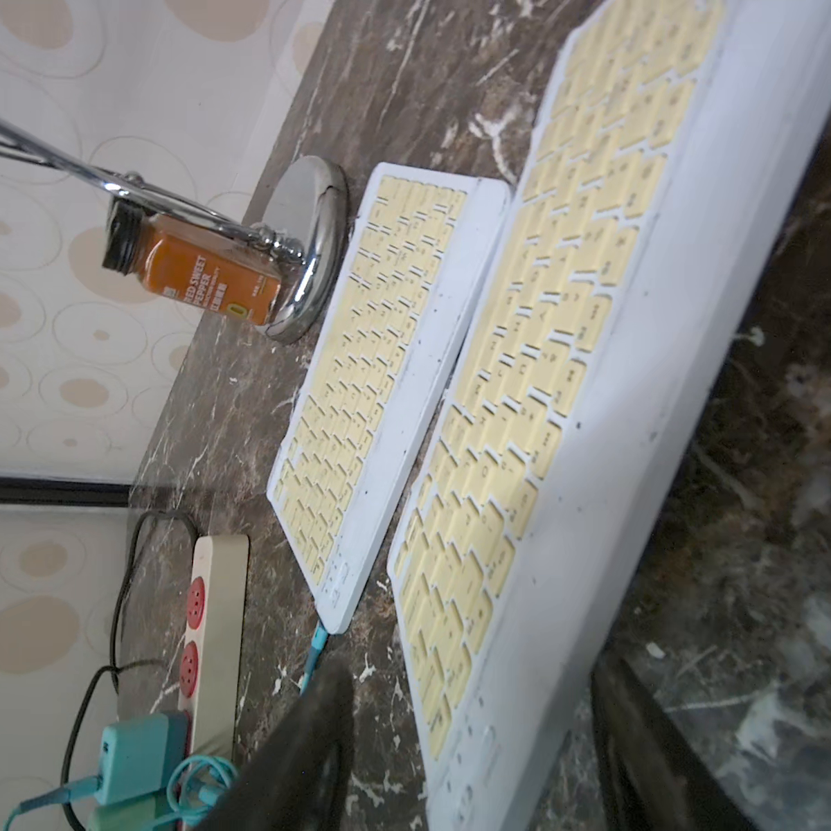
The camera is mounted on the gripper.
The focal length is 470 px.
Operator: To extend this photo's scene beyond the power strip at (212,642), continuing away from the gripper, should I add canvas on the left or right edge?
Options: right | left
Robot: left
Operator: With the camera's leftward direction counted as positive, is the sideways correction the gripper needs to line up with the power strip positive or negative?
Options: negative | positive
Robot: positive
